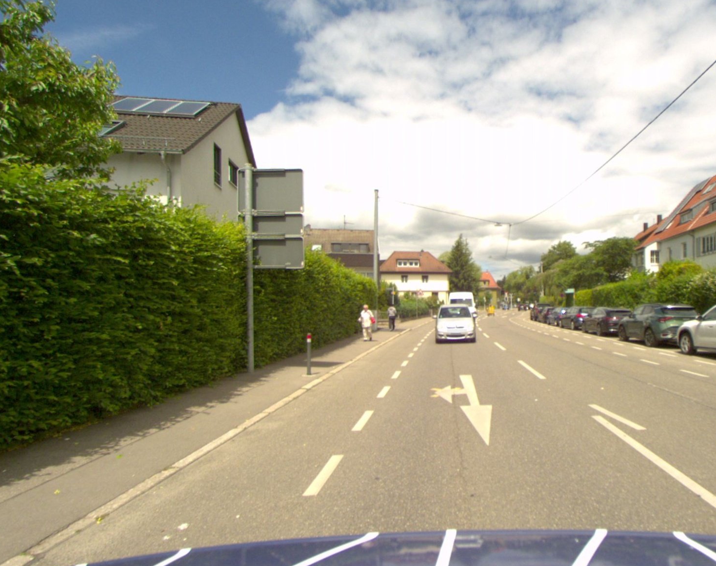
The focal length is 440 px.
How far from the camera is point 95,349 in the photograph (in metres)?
5.87

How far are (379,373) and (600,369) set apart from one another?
556 cm

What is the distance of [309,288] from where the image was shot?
46.7 feet

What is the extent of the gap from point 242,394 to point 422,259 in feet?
225

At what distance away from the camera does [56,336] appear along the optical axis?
5.80 meters

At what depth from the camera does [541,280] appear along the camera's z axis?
52600mm

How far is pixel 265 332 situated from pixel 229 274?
232 centimetres

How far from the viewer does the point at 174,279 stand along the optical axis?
300 inches

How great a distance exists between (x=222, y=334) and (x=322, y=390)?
7.30 feet

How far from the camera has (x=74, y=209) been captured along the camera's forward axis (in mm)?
6074

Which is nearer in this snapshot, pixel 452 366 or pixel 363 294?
pixel 452 366

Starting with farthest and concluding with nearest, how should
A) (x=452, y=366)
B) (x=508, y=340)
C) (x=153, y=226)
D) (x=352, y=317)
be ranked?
(x=352, y=317) > (x=508, y=340) > (x=452, y=366) > (x=153, y=226)

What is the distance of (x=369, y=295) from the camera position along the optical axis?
1000 inches

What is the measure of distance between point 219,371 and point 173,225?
3305 mm

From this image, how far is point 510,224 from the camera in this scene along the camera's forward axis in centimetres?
2891

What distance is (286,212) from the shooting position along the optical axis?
1067cm

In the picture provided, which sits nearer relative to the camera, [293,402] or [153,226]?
[153,226]

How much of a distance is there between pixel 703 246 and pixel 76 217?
130 feet

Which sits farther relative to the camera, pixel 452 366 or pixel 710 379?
pixel 452 366

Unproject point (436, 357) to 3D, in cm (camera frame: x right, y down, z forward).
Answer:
(261, 239, 1385)

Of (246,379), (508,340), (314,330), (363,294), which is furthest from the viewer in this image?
(363,294)

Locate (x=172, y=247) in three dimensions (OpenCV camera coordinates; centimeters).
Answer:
(-267, -51, 758)

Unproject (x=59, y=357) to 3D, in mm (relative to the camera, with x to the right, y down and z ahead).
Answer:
(-3126, 840, 5630)
